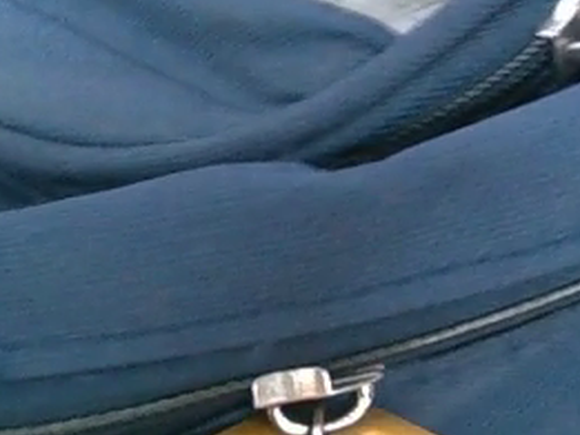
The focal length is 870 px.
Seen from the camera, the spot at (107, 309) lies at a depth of 9.5 centimeters.
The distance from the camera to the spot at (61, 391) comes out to 10.0 centimeters.
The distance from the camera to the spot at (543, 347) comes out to 10.2 centimeters.
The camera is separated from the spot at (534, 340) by 10.1 centimeters.
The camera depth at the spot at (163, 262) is 9.3 centimeters.
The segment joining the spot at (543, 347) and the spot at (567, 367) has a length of 0.5 centimeters.
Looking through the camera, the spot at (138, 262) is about 9.4 centimeters away.
